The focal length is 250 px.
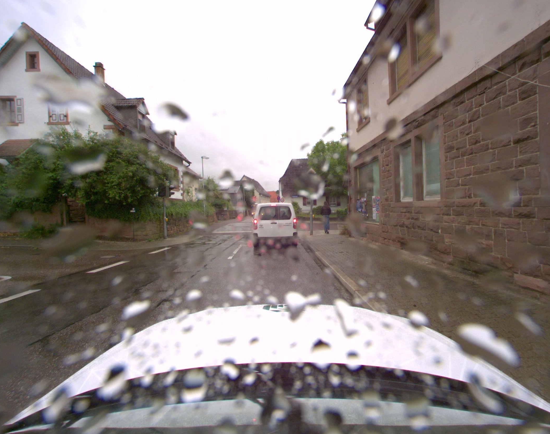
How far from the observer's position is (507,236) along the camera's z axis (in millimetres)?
3836

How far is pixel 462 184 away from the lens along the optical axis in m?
4.78

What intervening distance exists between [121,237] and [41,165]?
4.43 m

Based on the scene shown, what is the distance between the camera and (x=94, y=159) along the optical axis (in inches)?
450

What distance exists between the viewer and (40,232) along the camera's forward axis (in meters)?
12.2

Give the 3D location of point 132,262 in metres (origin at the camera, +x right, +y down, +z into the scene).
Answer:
(-7.25, 2.25, 13.19)

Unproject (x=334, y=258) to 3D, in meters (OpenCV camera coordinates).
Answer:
(1.68, 1.14, 7.13)

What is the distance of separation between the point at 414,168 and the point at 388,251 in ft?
8.29

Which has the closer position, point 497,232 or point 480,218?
point 497,232

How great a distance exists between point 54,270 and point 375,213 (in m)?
10.0

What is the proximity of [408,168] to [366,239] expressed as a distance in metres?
3.55

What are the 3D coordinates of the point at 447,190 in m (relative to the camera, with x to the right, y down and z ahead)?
(3.57, -0.54, 5.17)

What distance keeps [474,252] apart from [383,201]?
3.98m

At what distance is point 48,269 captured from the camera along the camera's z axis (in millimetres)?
6762

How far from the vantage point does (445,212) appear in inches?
205

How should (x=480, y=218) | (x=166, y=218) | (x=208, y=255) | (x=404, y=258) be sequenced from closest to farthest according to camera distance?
(x=480, y=218) → (x=404, y=258) → (x=208, y=255) → (x=166, y=218)

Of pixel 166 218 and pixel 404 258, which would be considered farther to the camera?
pixel 166 218

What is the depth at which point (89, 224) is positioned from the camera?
42.9 feet

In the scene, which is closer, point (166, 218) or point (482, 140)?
point (482, 140)

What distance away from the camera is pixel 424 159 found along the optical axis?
6.31 metres

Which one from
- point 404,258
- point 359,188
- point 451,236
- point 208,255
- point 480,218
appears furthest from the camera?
point 359,188

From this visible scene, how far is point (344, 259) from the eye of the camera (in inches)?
270

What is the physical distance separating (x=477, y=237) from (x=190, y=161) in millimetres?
23755
